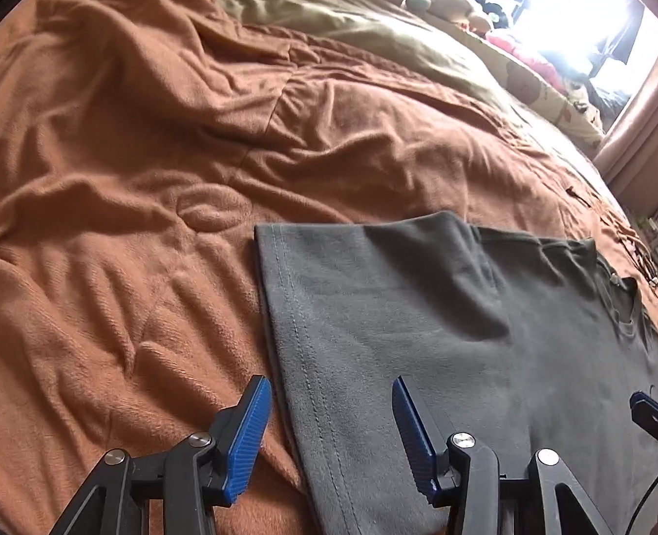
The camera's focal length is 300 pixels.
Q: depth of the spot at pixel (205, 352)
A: 5.2 inches
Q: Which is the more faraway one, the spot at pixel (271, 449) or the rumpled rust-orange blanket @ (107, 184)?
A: The rumpled rust-orange blanket @ (107, 184)
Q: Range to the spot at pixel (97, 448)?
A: 3.4 inches
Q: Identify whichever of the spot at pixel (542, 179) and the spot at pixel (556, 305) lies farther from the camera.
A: The spot at pixel (542, 179)
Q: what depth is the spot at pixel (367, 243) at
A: 8.1 inches
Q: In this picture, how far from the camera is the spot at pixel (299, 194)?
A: 8.7 inches
